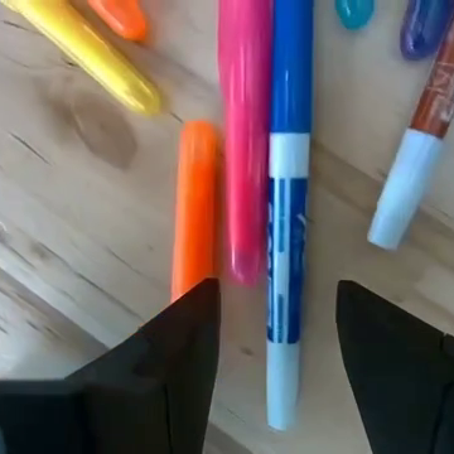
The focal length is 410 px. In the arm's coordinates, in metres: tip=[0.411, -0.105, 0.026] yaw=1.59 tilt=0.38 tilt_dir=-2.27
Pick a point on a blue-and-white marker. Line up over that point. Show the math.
Blue-and-white marker: at (291, 90)
Going straight down, the gripper lands at: (293, 292)
Offset right in the picture: about 0.001 m
Offset up in the picture: about 0.056 m
Picture right, in the arm's axes = (cos(yaw), sin(yaw)) = (cos(1.59), sin(1.59)) = (-0.019, 1.000)
Picture up, in the arm's axes = (-sin(yaw), cos(yaw)) = (-1.000, -0.019)
Move = offset right * picture right + offset up * picture up = 0.001 * (-0.019, 1.000) + 0.056 * (-1.000, -0.019) = (-0.056, 0.000) m
Goal = tip + move = (0.411, -0.105) + (-0.056, 0.000) = (0.355, -0.105) m
Distance to move = sqrt((-0.056)^2 + 0.000^2) = 0.056 m
Lined up before moving (within 0.02 m)? 0.056 >= 0.02, so no
